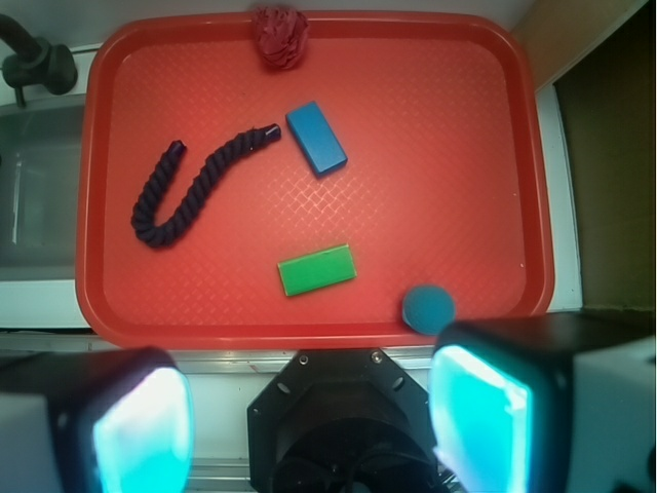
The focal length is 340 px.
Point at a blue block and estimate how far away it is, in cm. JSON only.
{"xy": [315, 138], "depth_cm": 30.6}
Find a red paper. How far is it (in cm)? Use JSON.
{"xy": [280, 36], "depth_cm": 30.2}
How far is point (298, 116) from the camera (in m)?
0.308
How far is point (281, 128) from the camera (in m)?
0.316
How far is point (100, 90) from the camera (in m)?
0.311
